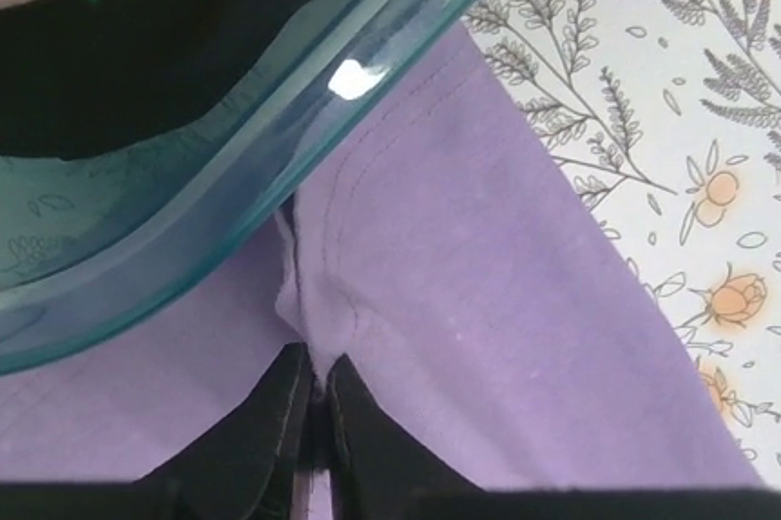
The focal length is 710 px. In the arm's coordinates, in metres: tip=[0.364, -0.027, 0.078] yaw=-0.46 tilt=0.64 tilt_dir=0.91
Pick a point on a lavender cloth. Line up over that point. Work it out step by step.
Lavender cloth: at (441, 258)
Going straight down, the gripper lands at: (288, 294)
Gap right in the image: about 0.045 m
Gap up in the image: about 0.009 m
Image right, in the arm's axes = (cos(yaw), sin(yaw)) = (cos(-0.46), sin(-0.46)) = (0.896, -0.444)
Image up, in the arm's axes = (-sin(yaw), cos(yaw)) = (0.444, 0.896)
Move = gap right * image right + gap up * image up = 0.045 * (0.896, -0.444) + 0.009 * (0.444, 0.896) = (0.044, -0.012) m
New position = tip + move = (0.364, -0.027) + (0.044, -0.012) = (0.408, -0.039) m
Length of the move = sqrt(0.044^2 + (-0.012)^2) = 0.046 m
Already lined up (within 0.02 m)? 0.046 >= 0.02, so no
